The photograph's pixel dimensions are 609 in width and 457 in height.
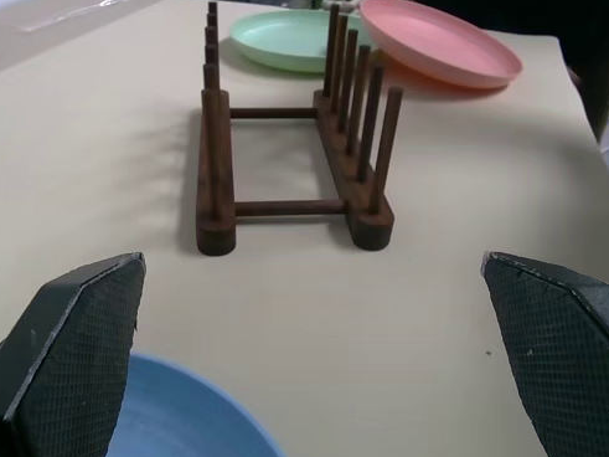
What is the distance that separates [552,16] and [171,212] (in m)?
0.853

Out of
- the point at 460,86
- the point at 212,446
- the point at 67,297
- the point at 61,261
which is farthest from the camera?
the point at 460,86

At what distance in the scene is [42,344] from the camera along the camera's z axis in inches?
2.42

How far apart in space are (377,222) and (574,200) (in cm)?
17.0

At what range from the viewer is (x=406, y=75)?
0.554m

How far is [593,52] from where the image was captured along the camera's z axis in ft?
2.956

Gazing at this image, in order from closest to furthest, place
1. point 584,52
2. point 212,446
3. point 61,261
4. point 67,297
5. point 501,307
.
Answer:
point 67,297 → point 501,307 → point 212,446 → point 61,261 → point 584,52

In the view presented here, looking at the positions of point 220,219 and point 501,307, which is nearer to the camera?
point 501,307

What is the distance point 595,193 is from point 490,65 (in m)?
0.245

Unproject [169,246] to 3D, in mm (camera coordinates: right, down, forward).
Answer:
(-79, 11, 282)

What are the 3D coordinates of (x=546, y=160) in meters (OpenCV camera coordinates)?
(0.195, -0.054, 0.408)

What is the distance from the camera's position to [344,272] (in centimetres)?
27.7

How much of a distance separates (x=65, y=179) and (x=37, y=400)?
0.308 m

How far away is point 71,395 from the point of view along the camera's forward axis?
65mm

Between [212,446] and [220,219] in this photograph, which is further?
[220,219]

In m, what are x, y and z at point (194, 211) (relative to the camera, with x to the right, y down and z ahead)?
(-0.071, -0.010, 0.311)

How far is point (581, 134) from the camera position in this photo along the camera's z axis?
458 mm

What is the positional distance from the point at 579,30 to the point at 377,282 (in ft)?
2.772

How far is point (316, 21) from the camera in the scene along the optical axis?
2.177 feet

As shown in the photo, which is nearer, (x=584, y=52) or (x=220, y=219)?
(x=220, y=219)

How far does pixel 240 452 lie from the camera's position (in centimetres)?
17.0

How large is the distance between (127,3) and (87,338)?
797 millimetres

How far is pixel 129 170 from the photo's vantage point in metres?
0.344
